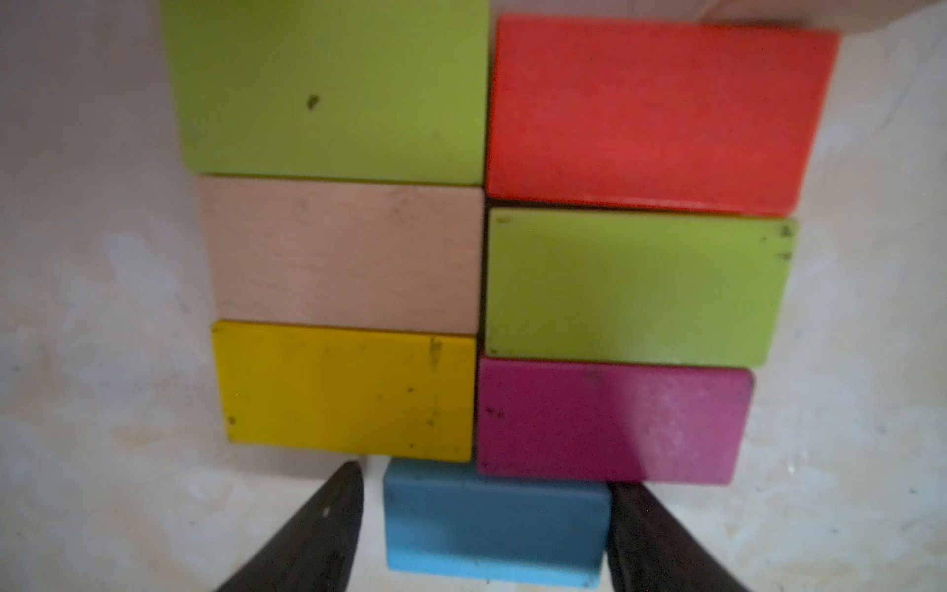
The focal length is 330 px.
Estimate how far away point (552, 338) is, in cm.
7.2
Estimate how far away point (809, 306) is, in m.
0.082
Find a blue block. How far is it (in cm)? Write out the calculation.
Position in the image: (491, 523)
Opposite edges: (384, 511), (607, 534)
Apparent span = sqrt((607 - 384)**2 + (534 - 511)**2) = 224 px
True span ~ 5.6 cm
Distance = focal length * true span / apparent span = 330 * 5.6 / 224 = 8.2 cm
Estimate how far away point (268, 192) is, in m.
0.067
